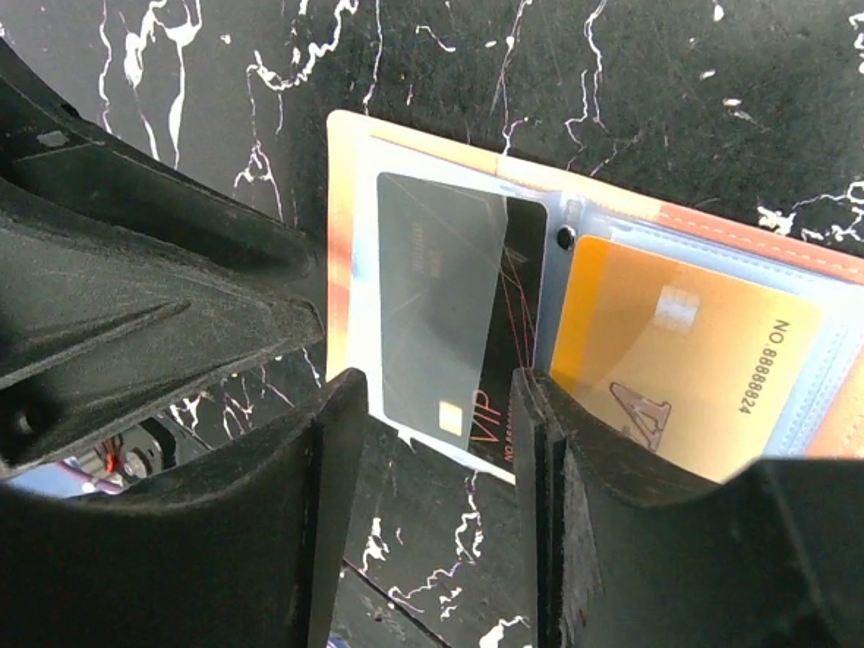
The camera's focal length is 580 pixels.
(1) Looking at the gripper, is the gold card at (681, 352) off to its left or its right?
Solution: right
(2) Give the depth of the dark card at (460, 248) relative to the camera. Report lengths in cm. Roughly is fine. Digits only.
Solution: 17
